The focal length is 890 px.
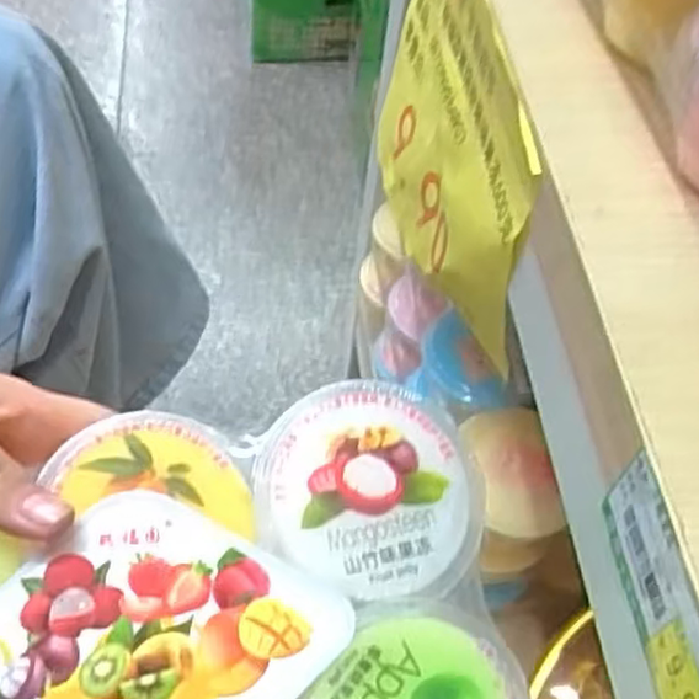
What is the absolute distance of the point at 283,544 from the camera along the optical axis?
0.258 meters

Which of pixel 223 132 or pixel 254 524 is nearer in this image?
pixel 254 524

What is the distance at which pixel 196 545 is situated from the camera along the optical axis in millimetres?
252

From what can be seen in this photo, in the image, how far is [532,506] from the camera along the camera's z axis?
47.0 centimetres

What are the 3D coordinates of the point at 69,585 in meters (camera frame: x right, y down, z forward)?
(-0.078, 0.066, 0.242)

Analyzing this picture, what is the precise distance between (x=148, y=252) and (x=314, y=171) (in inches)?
19.88

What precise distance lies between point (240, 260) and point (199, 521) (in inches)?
28.80

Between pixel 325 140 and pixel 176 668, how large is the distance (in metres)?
0.918

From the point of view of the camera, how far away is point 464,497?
274 millimetres

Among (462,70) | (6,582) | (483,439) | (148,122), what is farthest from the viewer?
(148,122)

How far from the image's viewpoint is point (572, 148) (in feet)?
1.059

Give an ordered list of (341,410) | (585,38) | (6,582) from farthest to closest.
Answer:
(585,38) → (341,410) → (6,582)

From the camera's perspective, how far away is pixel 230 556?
25.3 cm

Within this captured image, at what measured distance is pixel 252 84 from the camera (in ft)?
3.779

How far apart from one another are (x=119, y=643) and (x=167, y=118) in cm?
98.9

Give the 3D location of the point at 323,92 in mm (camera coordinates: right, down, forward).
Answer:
(-34, -325, 1138)

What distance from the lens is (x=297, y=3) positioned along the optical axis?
3.731ft

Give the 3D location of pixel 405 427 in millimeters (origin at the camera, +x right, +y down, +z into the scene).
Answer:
(17, 24, 273)

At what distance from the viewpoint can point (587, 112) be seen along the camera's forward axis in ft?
1.100

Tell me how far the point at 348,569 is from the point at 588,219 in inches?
5.64

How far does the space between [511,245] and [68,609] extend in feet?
0.696

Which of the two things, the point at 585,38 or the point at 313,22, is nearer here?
the point at 585,38

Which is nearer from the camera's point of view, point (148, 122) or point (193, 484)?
point (193, 484)
